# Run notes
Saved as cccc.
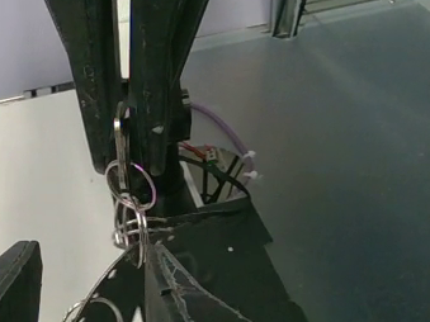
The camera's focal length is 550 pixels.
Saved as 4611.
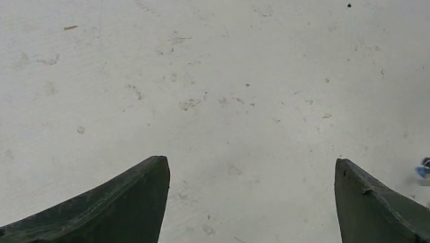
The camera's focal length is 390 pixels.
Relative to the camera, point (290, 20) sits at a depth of 17.8 inches.
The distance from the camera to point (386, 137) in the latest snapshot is 16.1 inches.
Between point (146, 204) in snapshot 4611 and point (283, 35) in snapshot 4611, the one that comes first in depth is point (146, 204) in snapshot 4611.
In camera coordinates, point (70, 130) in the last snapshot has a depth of 14.2 inches.
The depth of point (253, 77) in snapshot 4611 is 16.2 inches.
